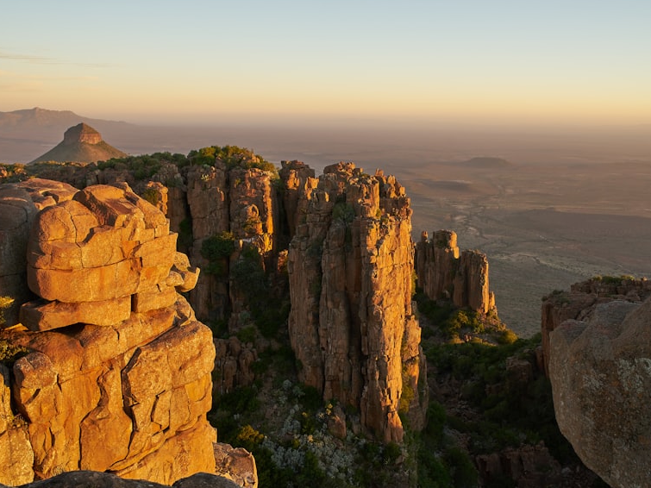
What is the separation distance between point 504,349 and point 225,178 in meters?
27.7

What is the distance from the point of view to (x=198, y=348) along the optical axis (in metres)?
14.1

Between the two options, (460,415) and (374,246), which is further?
(460,415)

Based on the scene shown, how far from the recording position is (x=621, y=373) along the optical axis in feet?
21.1

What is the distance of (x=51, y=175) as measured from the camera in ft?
142

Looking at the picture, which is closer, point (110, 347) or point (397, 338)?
point (110, 347)

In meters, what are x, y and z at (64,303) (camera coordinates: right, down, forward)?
(-6.23, 1.41, 11.91)

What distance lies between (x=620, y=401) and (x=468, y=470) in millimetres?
27005

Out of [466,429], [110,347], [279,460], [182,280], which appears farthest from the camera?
[466,429]

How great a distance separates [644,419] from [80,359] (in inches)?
446

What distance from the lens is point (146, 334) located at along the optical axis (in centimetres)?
1332

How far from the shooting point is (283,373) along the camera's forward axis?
103ft

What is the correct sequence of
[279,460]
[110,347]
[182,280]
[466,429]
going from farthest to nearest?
[466,429], [279,460], [182,280], [110,347]

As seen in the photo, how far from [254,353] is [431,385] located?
17.2 metres

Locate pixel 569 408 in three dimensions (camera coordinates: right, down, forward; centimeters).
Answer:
(350, 236, 717)

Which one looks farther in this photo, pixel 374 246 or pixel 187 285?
pixel 374 246

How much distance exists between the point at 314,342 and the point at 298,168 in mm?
18829

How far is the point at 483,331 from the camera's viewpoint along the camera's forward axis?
51178 mm

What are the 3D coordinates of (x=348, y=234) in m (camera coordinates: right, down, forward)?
(1.40, -0.53, 30.17)

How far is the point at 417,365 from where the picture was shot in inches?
1246

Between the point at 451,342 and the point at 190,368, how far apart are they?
38.5 m

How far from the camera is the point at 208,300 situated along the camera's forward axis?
38.5 m

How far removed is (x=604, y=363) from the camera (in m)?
6.66
